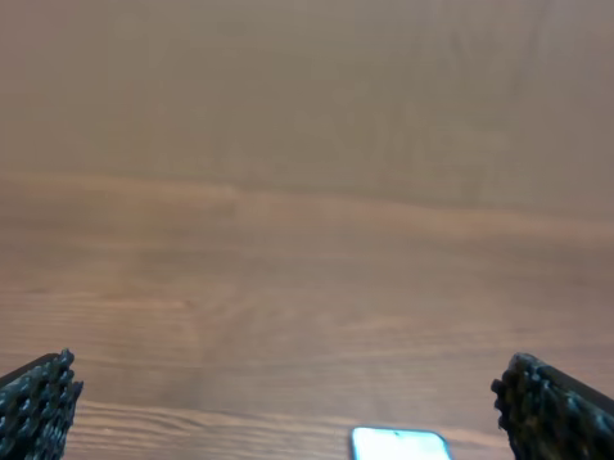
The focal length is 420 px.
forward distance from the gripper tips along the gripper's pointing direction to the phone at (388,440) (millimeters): 157
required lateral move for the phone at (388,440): right
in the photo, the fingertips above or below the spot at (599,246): below
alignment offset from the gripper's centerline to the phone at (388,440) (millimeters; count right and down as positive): (94, 229)
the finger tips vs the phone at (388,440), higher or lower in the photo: higher
